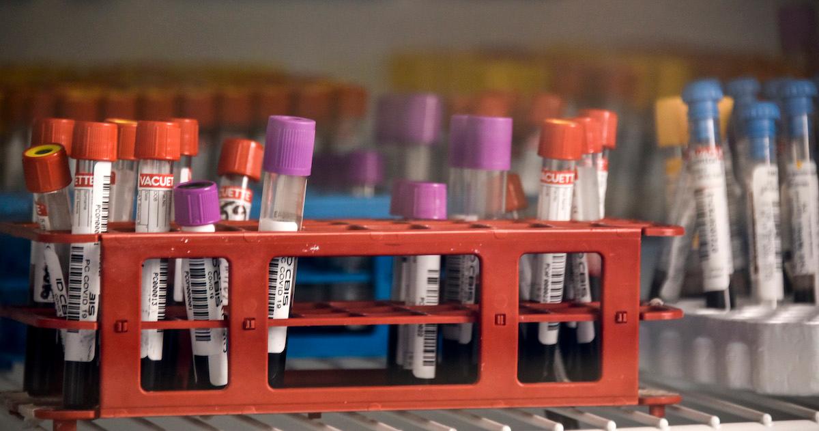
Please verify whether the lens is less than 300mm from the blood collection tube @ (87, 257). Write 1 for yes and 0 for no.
0
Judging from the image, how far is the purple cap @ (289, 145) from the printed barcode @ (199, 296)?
The estimated distance from the printed barcode @ (199, 296) to the purple cap @ (289, 145) is 67mm.
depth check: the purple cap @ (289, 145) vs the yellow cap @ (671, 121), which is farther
Seen from the camera, of the purple cap @ (289, 145) and the yellow cap @ (671, 121) the further one is the yellow cap.
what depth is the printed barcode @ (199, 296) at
The printed barcode @ (199, 296) sits 545mm from the camera.
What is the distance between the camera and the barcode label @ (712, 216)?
The depth of the barcode label @ (712, 216) is 617mm.
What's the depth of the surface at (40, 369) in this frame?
In this image, the depth of the surface at (40, 369) is roughly 569mm.
